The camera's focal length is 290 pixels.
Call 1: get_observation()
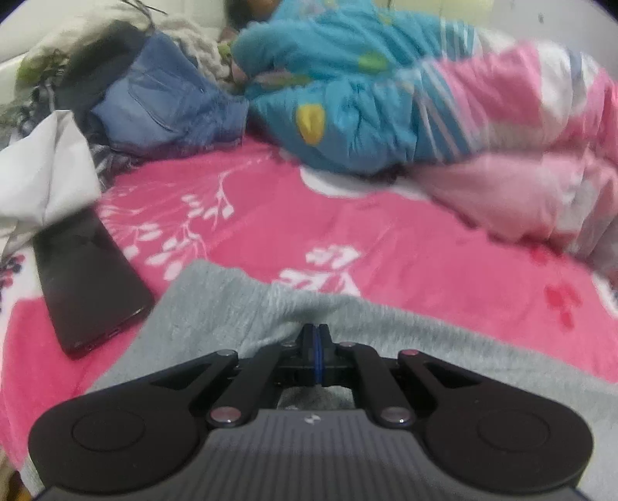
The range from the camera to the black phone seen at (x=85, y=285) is 17.5 centimeters.
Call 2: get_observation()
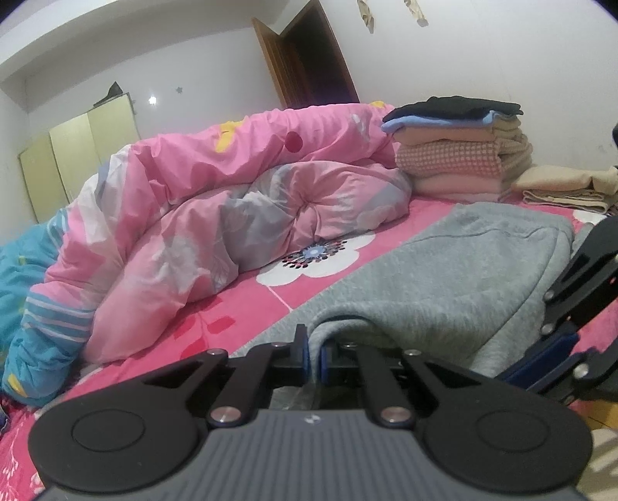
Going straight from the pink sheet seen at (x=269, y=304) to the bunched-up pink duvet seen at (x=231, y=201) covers 21.3 centimeters.
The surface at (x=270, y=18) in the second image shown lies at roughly 213.2 centimeters from the camera.
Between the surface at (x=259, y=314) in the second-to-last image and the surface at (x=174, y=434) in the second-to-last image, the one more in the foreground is the surface at (x=174, y=434) in the second-to-last image.
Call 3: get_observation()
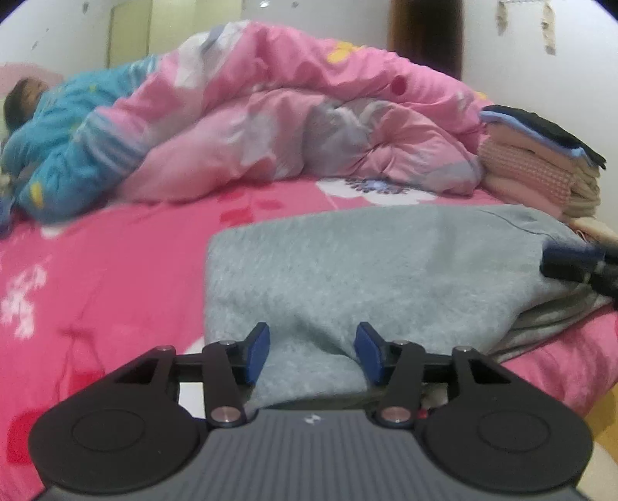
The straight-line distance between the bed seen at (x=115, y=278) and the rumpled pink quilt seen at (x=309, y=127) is 42.2 centimeters.
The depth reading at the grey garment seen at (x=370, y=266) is 23.3 centimeters.
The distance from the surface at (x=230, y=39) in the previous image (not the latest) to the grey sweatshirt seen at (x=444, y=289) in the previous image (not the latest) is 306.5 centimeters.
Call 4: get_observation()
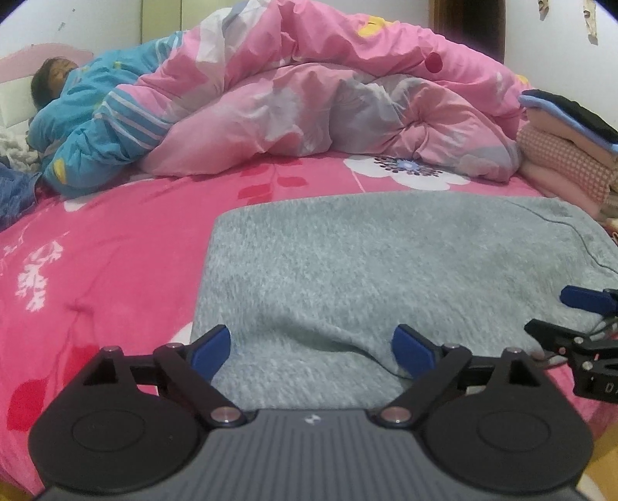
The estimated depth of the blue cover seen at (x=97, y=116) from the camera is 33.5 centimeters.
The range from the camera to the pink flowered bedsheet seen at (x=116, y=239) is 27.4 centimeters.
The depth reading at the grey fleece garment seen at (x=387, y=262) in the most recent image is 21.6 centimeters.
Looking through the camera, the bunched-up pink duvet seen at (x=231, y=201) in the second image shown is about 51.8 centimeters away.
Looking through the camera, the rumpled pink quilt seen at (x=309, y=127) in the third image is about 50.1 centimeters away.
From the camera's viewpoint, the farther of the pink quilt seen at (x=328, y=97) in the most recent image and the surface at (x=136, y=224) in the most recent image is the pink quilt seen at (x=328, y=97) in the most recent image.
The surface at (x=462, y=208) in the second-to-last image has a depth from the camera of 33.9 centimeters.
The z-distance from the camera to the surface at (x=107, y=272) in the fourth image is 22.4 centimeters.
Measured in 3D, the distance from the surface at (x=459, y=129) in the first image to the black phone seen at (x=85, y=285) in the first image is 44.6 centimeters.
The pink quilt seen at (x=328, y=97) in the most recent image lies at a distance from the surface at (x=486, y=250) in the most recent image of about 38.0 centimeters.
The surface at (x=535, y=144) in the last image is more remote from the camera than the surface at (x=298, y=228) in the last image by 21.3 centimeters.
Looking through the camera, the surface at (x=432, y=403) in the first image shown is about 6.6 centimeters away.
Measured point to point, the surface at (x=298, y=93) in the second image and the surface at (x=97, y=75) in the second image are 192.4 centimeters apart.
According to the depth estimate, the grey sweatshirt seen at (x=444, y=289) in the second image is 27.2 centimeters from the camera.
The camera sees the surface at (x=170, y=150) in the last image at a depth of 42.4 centimeters.
